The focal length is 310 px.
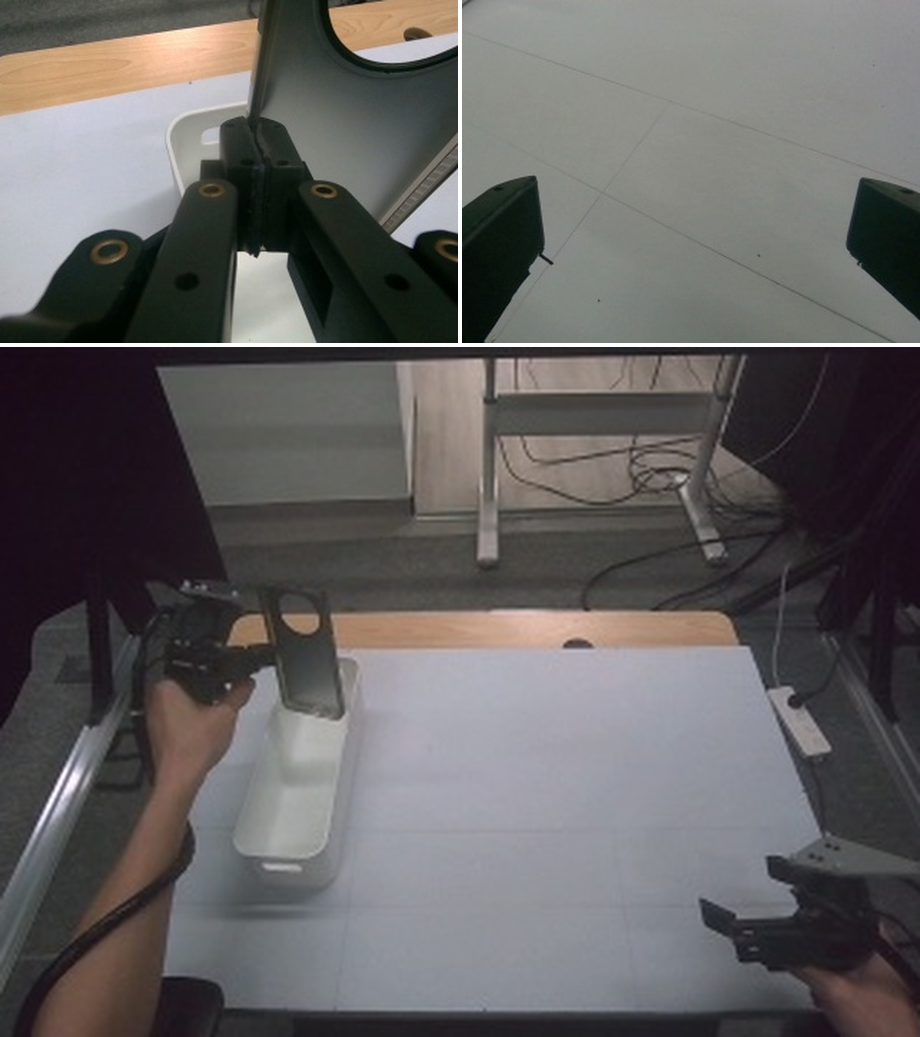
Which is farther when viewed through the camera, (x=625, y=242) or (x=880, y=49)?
(x=880, y=49)

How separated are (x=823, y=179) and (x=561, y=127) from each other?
19.8 cm

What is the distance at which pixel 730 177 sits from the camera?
21.1cm

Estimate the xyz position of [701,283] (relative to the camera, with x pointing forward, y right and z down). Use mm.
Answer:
(177, 6, 64)

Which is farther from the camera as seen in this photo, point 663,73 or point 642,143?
point 663,73

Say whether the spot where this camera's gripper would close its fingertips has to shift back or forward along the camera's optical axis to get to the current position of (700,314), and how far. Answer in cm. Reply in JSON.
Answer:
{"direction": "forward", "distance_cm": 5.6}

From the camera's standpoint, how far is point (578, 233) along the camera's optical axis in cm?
19.8

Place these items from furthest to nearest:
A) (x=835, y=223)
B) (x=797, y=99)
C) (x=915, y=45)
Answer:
(x=915, y=45) → (x=797, y=99) → (x=835, y=223)

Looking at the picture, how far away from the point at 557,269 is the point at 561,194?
0.052 meters

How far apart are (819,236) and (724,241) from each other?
0.054m

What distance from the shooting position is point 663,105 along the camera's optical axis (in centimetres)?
25.0

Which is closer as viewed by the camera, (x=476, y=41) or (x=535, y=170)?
(x=535, y=170)

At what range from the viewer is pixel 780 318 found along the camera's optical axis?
6.54 inches

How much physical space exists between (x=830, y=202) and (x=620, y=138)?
151mm

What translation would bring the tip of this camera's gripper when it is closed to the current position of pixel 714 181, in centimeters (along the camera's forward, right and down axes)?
(9.9, 1.6, 0.0)

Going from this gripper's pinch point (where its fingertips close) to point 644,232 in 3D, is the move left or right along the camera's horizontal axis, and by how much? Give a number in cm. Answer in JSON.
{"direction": "left", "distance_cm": 2.9}

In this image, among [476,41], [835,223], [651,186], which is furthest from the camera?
[476,41]

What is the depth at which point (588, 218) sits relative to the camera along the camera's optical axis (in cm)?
20.3

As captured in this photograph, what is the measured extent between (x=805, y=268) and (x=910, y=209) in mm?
113

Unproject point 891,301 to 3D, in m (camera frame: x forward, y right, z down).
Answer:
(0.167, 0.102, 0.066)

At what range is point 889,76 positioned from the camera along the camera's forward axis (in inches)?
9.76

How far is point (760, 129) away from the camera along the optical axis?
231mm

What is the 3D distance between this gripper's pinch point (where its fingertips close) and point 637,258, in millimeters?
93

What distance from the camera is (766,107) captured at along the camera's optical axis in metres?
0.241

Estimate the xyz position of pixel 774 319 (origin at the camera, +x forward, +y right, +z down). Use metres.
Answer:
(0.166, 0.043, 0.077)

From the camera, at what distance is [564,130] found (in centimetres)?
24.4

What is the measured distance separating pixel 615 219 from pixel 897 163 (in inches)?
7.24
